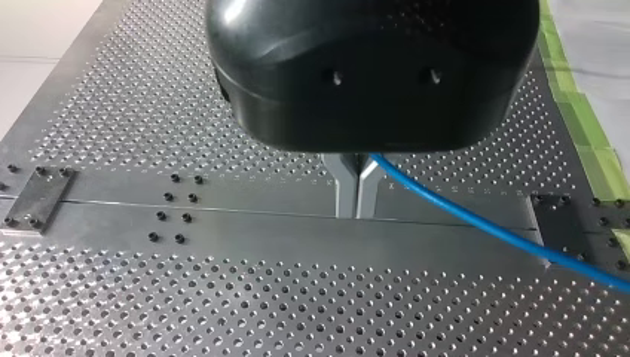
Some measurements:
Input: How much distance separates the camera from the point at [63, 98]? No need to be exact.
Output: About 67cm
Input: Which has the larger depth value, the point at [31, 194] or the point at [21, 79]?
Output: The point at [21, 79]
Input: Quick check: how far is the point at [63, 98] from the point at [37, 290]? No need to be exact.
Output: About 32cm
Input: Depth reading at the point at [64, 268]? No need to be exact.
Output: About 49cm
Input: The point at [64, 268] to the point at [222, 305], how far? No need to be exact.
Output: About 18cm
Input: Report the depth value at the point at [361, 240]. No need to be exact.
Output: About 52cm
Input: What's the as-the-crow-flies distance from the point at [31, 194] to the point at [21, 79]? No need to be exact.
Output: About 28cm
